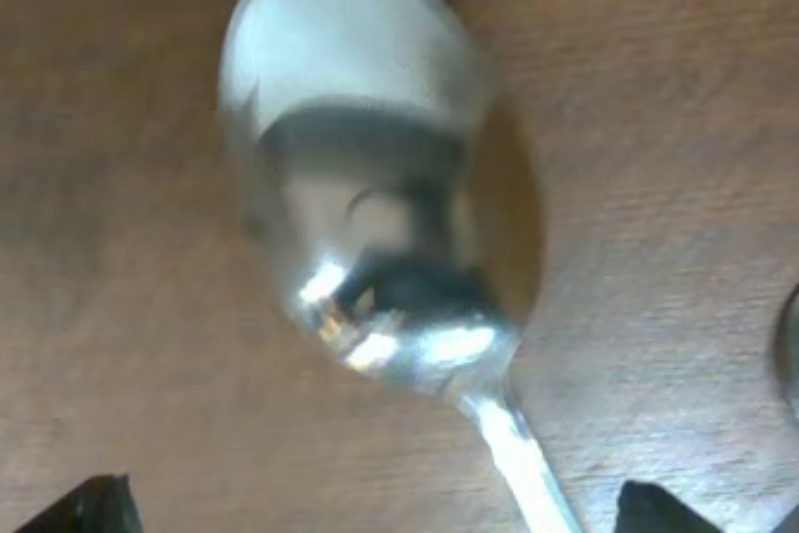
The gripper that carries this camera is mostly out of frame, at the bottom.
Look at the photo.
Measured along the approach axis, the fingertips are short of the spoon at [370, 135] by 33 mm.
